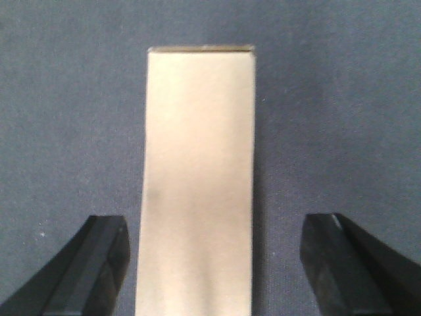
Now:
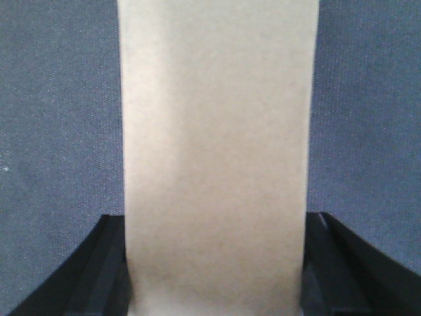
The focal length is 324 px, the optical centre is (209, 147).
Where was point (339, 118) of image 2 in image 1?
[309, 202]
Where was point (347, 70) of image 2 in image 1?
[313, 164]
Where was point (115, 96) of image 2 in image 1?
[135, 178]
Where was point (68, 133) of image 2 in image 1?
[95, 206]
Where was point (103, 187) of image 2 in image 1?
hidden
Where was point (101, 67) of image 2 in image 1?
[127, 157]
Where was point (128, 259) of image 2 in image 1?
[136, 282]
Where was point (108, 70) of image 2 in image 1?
[132, 159]
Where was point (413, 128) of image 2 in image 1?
[369, 212]
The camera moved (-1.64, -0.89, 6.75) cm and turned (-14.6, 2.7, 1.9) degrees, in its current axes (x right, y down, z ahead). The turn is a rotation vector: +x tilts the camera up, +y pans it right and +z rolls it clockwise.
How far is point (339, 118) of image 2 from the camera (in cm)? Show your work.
Same point in image 1: (309, 202)
Lens distortion: small
Corrected for the turn = (309, 202) rotated by (14.6, -2.7, -1.9) degrees = (292, 116)
Shift in x = 292 - 339 = -47 px
Pixels from centre = 292 - 209 = 83 px
Depth = (focal length × move right - pixels from centre × move ahead) / shift = (324 × (-1.64) - 83 × 6.75) / (-47) = (-531.36 - 560.25) / (-47) = -1091.61 / (-47) = 23.2 cm
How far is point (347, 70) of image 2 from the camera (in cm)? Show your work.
Same point in image 1: (313, 164)
Lens distortion: small
Corrected for the turn = (313, 164) rotated by (14.6, -2.7, -1.9) degrees = (297, 78)
Shift in x = 297 - 347 = -50 px
Pixels from centre = 297 - 209 = 88 px
Depth = (focal length × move right - pixels from centre × move ahead) / shift = (324 × (-1.64) - 88 × 6.75) / (-50) = (-531.36 - 594) / (-50) = -1125.36 / (-50) = 22.5 cm
